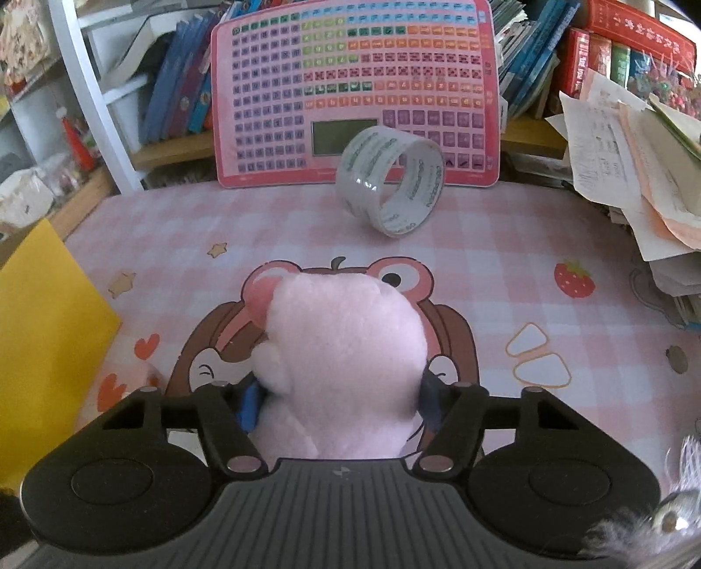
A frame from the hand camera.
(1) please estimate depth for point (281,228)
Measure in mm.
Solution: ~292 millimetres.
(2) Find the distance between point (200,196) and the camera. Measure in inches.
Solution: ~14.4 inches.
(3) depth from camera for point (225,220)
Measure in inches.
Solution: ~12.5 inches.
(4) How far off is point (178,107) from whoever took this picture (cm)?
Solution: ~40.2 centimetres.
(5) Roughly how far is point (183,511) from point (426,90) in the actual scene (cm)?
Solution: ~34.5 centimetres.
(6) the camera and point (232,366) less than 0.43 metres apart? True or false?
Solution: True.
